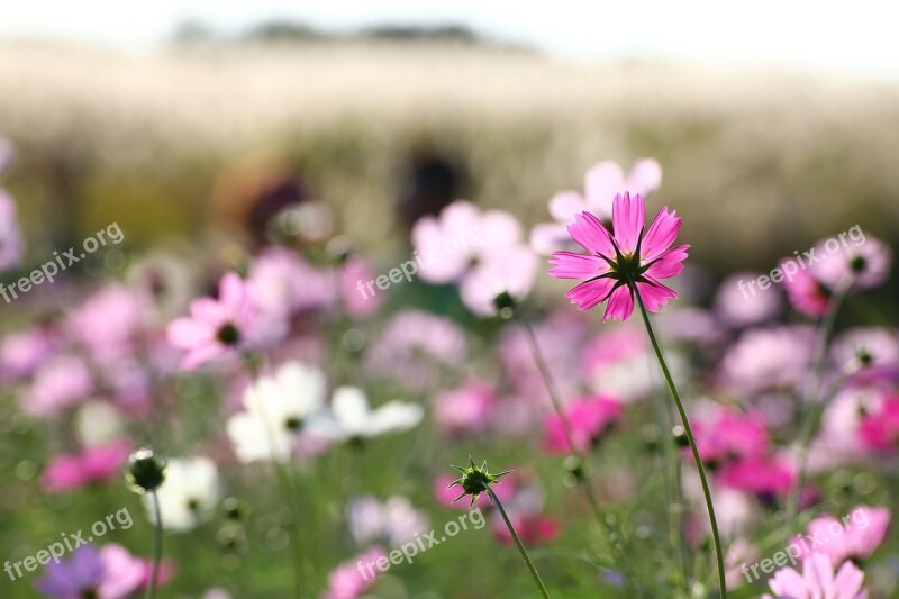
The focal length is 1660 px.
<question>Give your best guess for how wide the pink cosmos flower @ (621, 259) is. Tell me briefly.</question>
<answer>In reality, the pink cosmos flower @ (621, 259) is 6.7 centimetres wide.</answer>
<question>For the white petal flower @ (365, 417) and the green flower stem @ (689, 438), whose distance to the camera is larger? Answer in a sentence.</question>
<answer>Between the white petal flower @ (365, 417) and the green flower stem @ (689, 438), the more distant from the lens is the white petal flower.</answer>
<question>Report the longest visible dimension of the white petal flower @ (365, 417). Answer in a sentence.</question>
<answer>In real life, the white petal flower @ (365, 417) is about 7.9 centimetres long.</answer>
